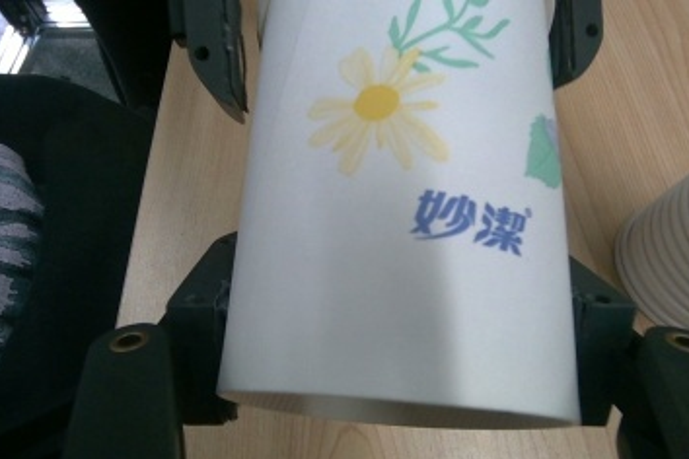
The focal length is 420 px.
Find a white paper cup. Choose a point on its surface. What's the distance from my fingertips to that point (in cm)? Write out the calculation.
Where the fingertips would meet: pixel (373, 257), depth ≈ 11.2 cm
White paper cup: pixel (399, 325), depth ≈ 5.5 cm
Ahead = object depth - fingertip depth = 5.5 - 11.2 = -5.7 cm
Right of the fingertips ≈ -0.1 cm
Down from the fingertips ≈ 0.5 cm
Distance = √(ahead² + right² + down²) = √((-5.7)² + (-0.1)² + 0.5²) = 5.7 cm
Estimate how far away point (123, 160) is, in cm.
27.3
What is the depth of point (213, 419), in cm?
7.4
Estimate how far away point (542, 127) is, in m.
0.066
